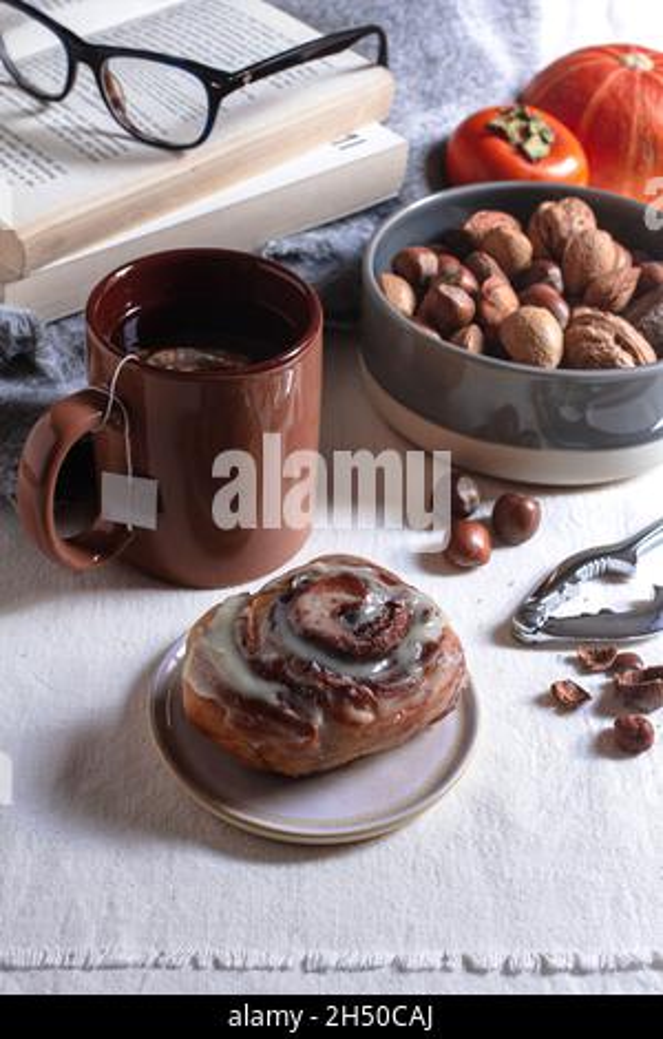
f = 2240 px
distance the ceramic plate at pixel [312, 796] to the persimmon at pixel [516, 149] ... 39.2 cm
the persimmon at pixel [516, 149]-the tea bag at pixel [193, 359] closer to camera ... the tea bag
3D dist the brown ceramic mug at pixel [182, 414] to the tea bag string at pixel [124, 423] ... 2.4 cm
measured depth of the brown ceramic mug at pixel [182, 414] ... 81.8 cm
the tea bag string at pixel [124, 423] distance from viewpoint ... 82.8 cm
3D distance between the surface at [507, 889] and the tea bag at pixel [193, 359] ... 24.1 cm
the ceramic plate at pixel [312, 796] camera range ... 76.7 cm
the cinnamon roll at pixel [321, 668] depth from viewpoint ... 76.0 cm
